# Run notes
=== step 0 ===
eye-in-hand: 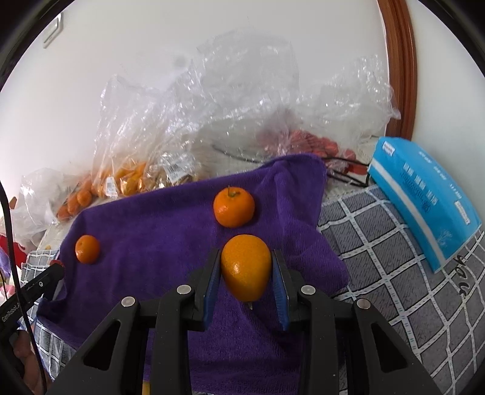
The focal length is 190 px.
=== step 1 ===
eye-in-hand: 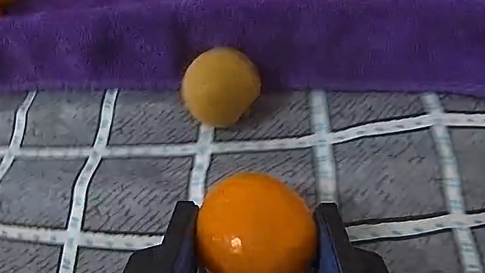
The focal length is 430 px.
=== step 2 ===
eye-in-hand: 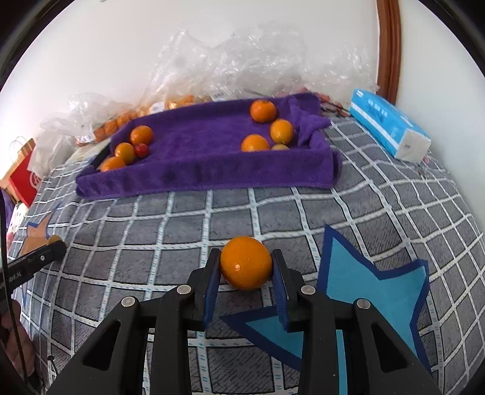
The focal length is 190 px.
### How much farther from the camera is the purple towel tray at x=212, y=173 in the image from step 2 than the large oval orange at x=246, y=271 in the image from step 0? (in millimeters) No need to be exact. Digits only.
80

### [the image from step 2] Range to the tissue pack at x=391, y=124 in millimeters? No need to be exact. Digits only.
194

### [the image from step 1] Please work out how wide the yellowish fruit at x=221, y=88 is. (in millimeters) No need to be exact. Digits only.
28

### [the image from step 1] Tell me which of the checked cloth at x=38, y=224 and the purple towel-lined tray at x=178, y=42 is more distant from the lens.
purple towel-lined tray

